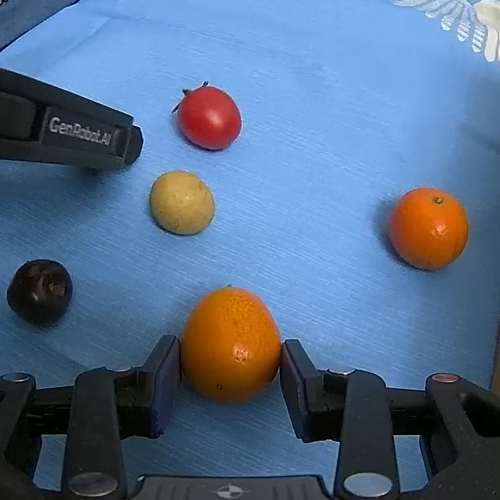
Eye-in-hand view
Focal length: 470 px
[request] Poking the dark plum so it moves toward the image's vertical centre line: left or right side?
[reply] left
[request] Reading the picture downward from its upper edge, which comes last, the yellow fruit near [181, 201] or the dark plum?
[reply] the dark plum
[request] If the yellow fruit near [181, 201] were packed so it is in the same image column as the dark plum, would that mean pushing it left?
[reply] yes
